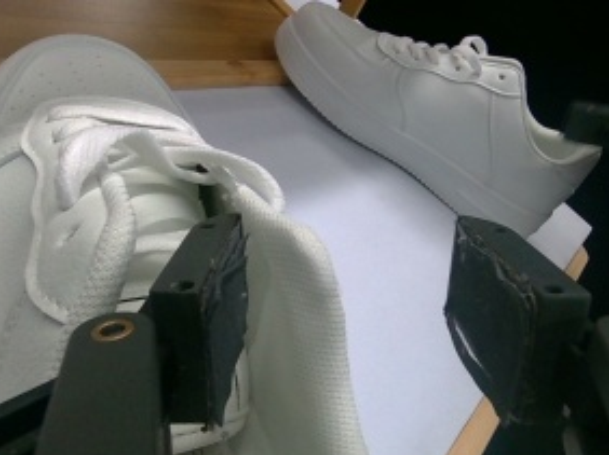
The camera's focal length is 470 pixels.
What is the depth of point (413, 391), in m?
0.250
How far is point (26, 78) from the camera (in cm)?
17.7
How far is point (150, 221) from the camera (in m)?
0.139
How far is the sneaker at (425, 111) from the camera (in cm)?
36.7
